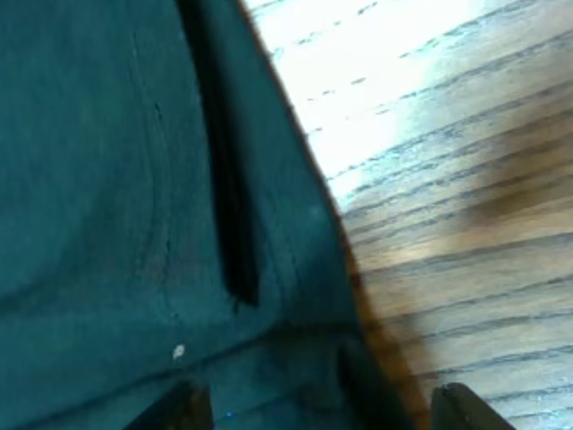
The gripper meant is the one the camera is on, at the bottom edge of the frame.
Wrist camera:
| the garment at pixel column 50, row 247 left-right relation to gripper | Left. |
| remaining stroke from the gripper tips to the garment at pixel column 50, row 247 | 2.2 in. |
